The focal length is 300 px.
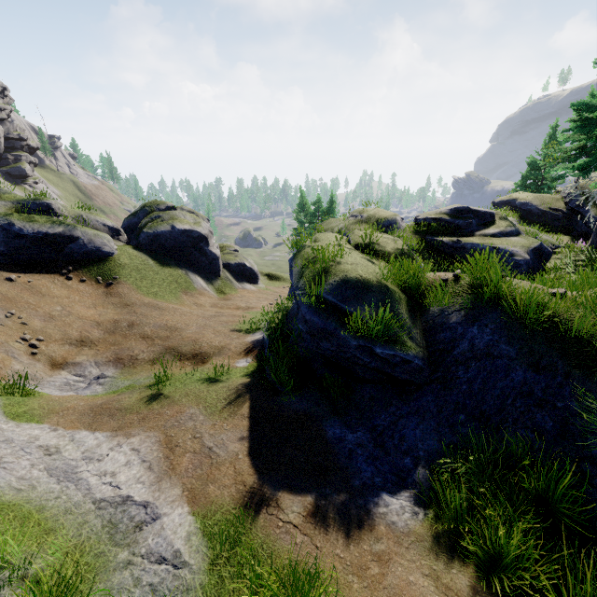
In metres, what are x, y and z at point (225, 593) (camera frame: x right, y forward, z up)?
(-0.92, 3.76, -3.72)

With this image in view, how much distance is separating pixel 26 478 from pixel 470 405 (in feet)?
26.0

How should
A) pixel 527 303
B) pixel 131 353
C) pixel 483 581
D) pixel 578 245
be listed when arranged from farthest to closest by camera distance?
pixel 578 245, pixel 131 353, pixel 527 303, pixel 483 581

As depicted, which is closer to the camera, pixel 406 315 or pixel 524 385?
pixel 524 385

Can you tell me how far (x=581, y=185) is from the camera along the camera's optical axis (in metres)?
21.0

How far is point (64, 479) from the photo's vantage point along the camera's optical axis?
5.27 m

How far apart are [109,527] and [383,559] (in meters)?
4.11

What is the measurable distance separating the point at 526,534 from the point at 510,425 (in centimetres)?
151

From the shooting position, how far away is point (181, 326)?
44.9ft

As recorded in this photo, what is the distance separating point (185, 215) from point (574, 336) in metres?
21.9

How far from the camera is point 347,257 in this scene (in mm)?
8547

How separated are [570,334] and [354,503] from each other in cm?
450

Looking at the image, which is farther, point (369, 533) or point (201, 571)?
point (369, 533)

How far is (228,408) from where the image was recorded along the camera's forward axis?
724cm

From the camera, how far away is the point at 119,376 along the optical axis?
32.4 ft

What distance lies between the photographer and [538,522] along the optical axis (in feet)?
13.9

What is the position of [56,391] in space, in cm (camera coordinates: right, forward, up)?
(-691, 852, -265)

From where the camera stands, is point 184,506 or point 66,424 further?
point 66,424

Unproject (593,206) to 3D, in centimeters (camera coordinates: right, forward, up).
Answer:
(1943, 1964, 605)

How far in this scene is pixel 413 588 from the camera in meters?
3.81

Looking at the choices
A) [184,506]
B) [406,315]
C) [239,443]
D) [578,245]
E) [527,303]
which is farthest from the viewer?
[578,245]

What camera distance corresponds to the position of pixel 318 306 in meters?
6.67

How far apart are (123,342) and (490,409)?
12299mm
